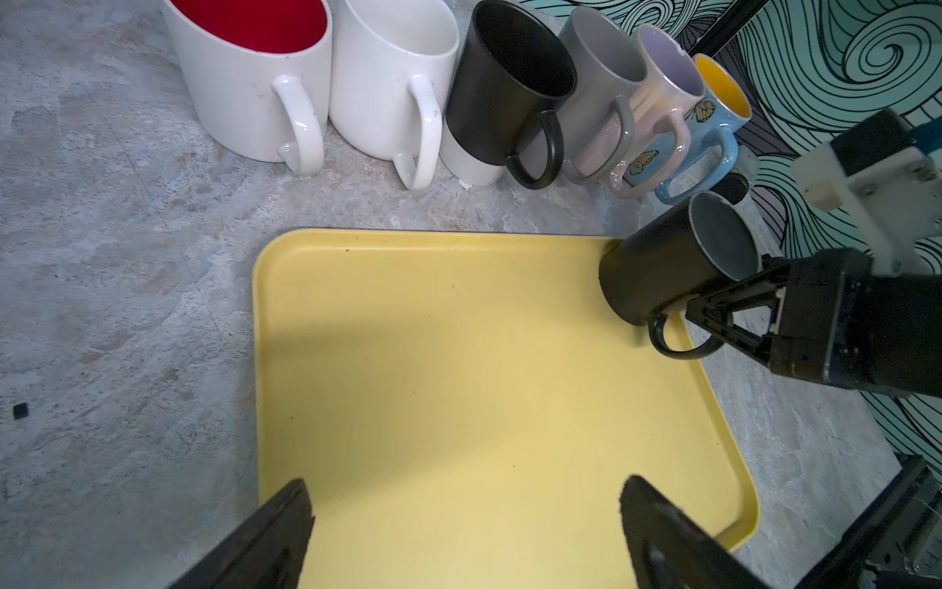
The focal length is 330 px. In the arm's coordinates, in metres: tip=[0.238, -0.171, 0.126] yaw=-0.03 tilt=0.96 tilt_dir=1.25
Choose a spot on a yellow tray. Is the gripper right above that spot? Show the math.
Yellow tray: pixel (469, 403)
Where the gripper would land: (385, 482)
Gap right in the picture ≈ 0.054 m
Gap up in the picture ≈ 0.046 m
Picture right, in the arm's axes = (cos(yaw), sin(yaw)) = (cos(-0.03), sin(-0.03)) = (1.000, -0.030)
Picture up, in the arm's axes = (-sin(yaw), cos(yaw)) = (0.030, 1.000)
Move = gap right * picture right + gap up * picture up = 0.054 * (1.000, -0.030) + 0.046 * (0.030, 1.000) = (0.055, 0.044) m
Goal = tip + move = (0.238, -0.171) + (0.055, 0.044) = (0.293, -0.127) m
Distance to move = sqrt(0.055^2 + 0.044^2) = 0.070 m
Lined up (within 0.02 m)? 0.070 >= 0.02, so no
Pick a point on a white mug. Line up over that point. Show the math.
White mug: pixel (253, 64)
Where the gripper would land: (385, 482)
Gap right in the picture ≈ -0.099 m
Gap up in the picture ≈ 0.186 m
Picture right, in the arm's axes = (cos(yaw), sin(yaw)) = (cos(-0.03), sin(-0.03)) = (1.000, -0.030)
Picture up, in the arm's axes = (-sin(yaw), cos(yaw)) = (0.030, 1.000)
Move = gap right * picture right + gap up * picture up = -0.099 * (1.000, -0.030) + 0.186 * (0.030, 1.000) = (-0.093, 0.189) m
Goal = tip + move = (0.238, -0.171) + (-0.093, 0.189) = (0.145, 0.018) m
Distance to move = sqrt((-0.093)^2 + 0.189^2) = 0.211 m
Lined up already (within 0.02 m)? 0.211 >= 0.02, so no
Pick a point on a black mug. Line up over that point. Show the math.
Black mug: pixel (688, 254)
Where the gripper would land: (385, 482)
Gap right in the picture ≈ 0.200 m
Gap up in the picture ≈ 0.142 m
Picture right, in the arm's axes = (cos(yaw), sin(yaw)) = (cos(-0.03), sin(-0.03)) = (1.000, -0.030)
Picture up, in the arm's axes = (-sin(yaw), cos(yaw)) = (0.030, 1.000)
Move = gap right * picture right + gap up * picture up = 0.200 * (1.000, -0.030) + 0.142 * (0.030, 1.000) = (0.204, 0.136) m
Goal = tip + move = (0.238, -0.171) + (0.204, 0.136) = (0.442, -0.035) m
Distance to move = sqrt(0.204^2 + 0.136^2) = 0.245 m
Lined up already (within 0.02 m)? 0.245 >= 0.02, so no
